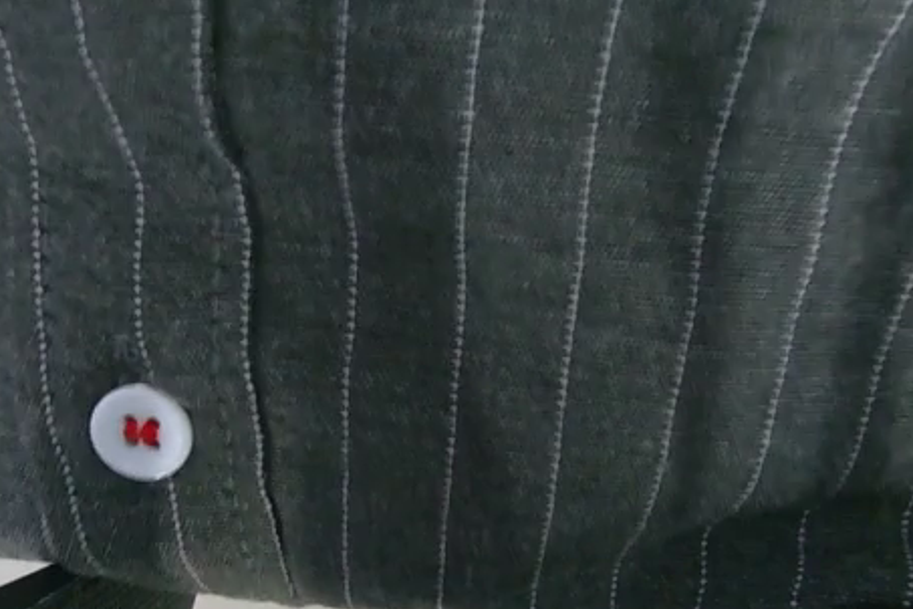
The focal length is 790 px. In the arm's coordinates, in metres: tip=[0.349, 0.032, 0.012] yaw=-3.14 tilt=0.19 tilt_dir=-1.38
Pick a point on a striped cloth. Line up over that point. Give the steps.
Striped cloth: at (587, 232)
Spot straight below the gripper: (450, 498)
Gap right in the picture ~ 0.016 m
Gap up in the picture ~ 0.070 m
Picture right, in the arm's axes = (cos(yaw), sin(yaw)) = (cos(-3.14), sin(-3.14)) = (-1.000, -0.002)
Picture up, in the arm's axes = (-sin(yaw), cos(yaw)) = (0.002, -1.000)
Move = gap right * picture right + gap up * picture up = 0.016 * (-1.000, -0.002) + 0.070 * (0.002, -1.000) = (-0.016, -0.070) m
New position = tip + move = (0.349, 0.032) + (-0.016, -0.070) = (0.333, -0.038) m
Distance to move = sqrt((-0.016)**2 + (-0.070)**2) = 0.072 m
Already lined up (within 0.02 m)? 0.072 >= 0.02, so no
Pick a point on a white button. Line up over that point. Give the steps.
White button: at (144, 432)
Spot straight below the gripper: (450, 498)
Gap right in the picture ~ -0.036 m
Gap up in the picture ~ 0.046 m
Picture right, in the arm's axes = (cos(yaw), sin(yaw)) = (cos(-3.14), sin(-3.14)) = (-1.000, -0.002)
Picture up, in the arm's axes = (-sin(yaw), cos(yaw)) = (0.002, -1.000)
Move = gap right * picture right + gap up * picture up = -0.036 * (-1.000, -0.002) + 0.046 * (0.002, -1.000) = (0.036, -0.046) m
New position = tip + move = (0.349, 0.032) + (0.036, -0.046) = (0.385, -0.014) m
Distance to move = sqrt(0.036**2 + (-0.046)**2) = 0.058 m
Already lined up (within 0.02 m)? 0.058 >= 0.02, so no
